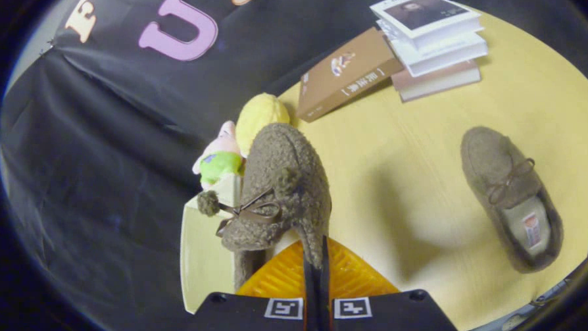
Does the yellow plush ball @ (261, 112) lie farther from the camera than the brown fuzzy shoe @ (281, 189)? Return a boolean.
True
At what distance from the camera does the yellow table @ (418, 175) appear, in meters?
Its depth is about 0.301 meters.
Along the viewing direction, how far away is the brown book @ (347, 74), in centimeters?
Looks like 41.1 centimeters.
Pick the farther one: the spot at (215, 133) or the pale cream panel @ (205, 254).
The spot at (215, 133) lies farther out.
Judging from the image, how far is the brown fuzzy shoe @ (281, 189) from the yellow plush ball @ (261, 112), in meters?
About 0.420 meters.
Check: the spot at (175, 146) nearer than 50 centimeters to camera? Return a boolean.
False
